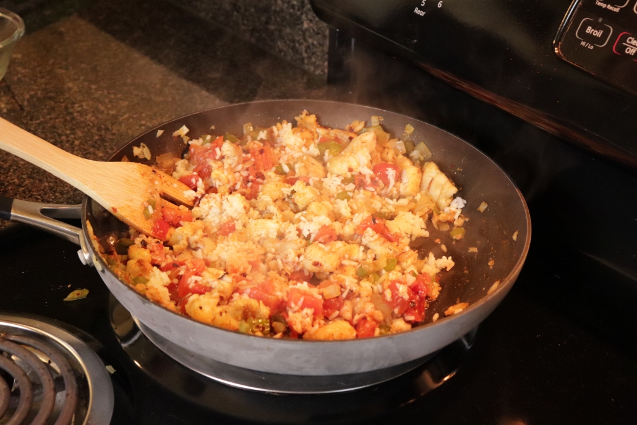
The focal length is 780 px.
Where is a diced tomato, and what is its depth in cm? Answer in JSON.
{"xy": [376, 228], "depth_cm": 50.0}
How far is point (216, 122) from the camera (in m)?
0.540
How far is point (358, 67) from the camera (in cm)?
56.3
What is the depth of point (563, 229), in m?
0.485
